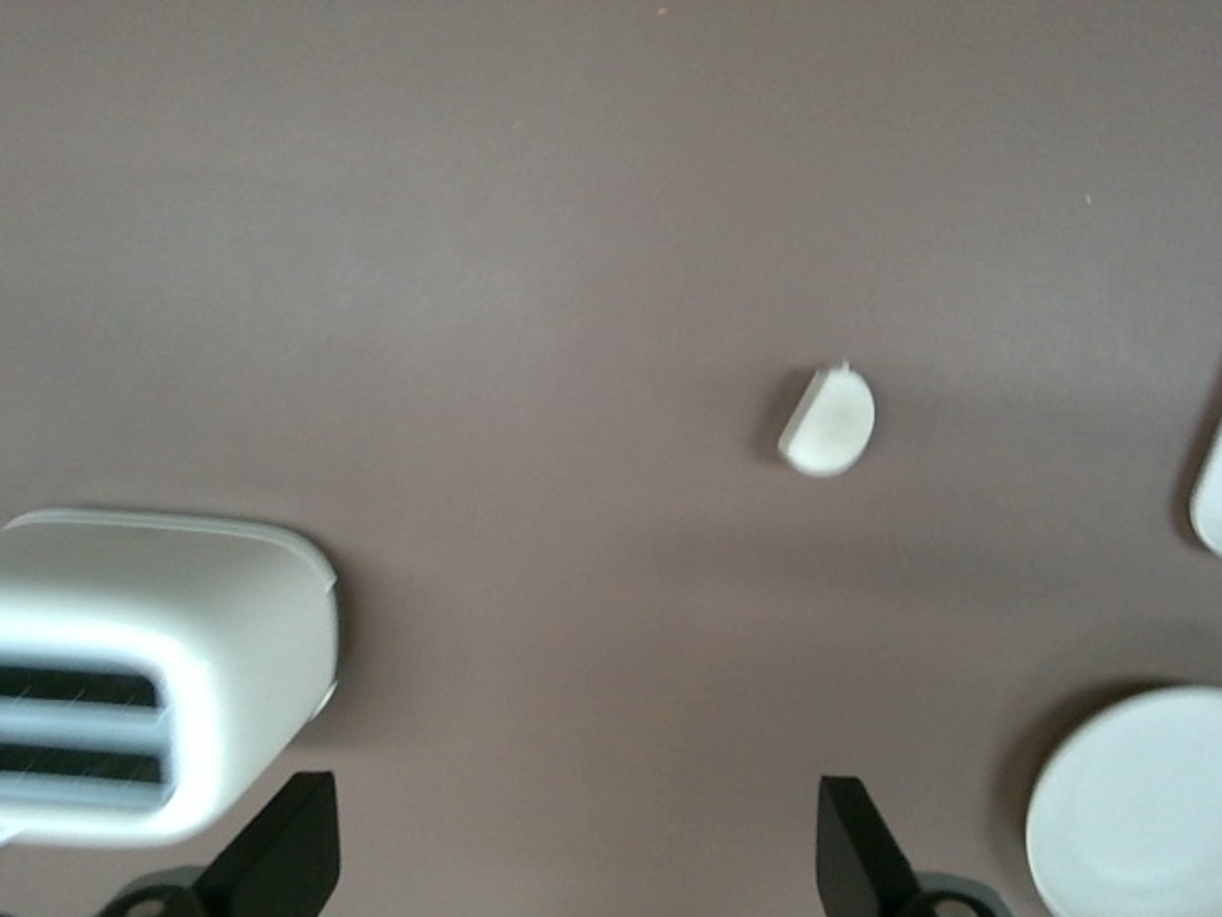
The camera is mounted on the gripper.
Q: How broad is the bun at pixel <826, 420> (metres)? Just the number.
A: 0.049
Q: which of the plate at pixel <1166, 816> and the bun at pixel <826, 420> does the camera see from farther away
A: plate
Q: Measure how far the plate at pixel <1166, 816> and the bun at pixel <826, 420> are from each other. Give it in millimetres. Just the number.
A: 385
